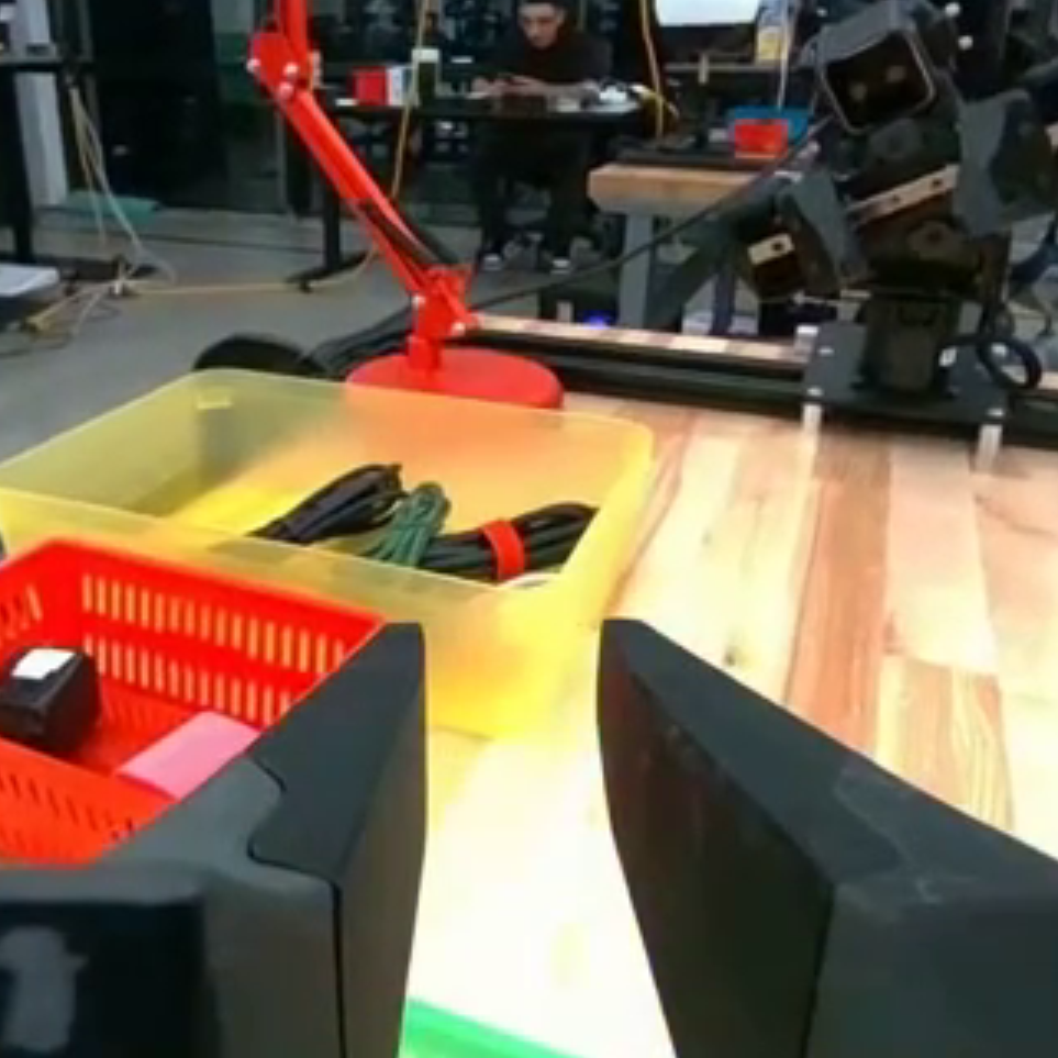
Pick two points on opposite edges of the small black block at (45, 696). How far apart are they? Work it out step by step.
Actual size ≈ 3.6 cm
Endpoints: (2, 679), (97, 717)
Size in pixels = √((97 - 2)² + (717 - 679)²) = 102 px
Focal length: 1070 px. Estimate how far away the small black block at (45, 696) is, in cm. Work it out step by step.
Depth = focal length · actual size / size in pixels = 1070 · 3.6 / 102 = 37.8 cm
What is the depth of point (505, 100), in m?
3.815
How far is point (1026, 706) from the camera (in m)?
0.413
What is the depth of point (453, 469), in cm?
55.4
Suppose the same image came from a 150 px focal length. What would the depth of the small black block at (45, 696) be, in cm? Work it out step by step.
Depth = focal length · actual size / size in pixels = 150 · 3.6 / 102 = 5.3 cm
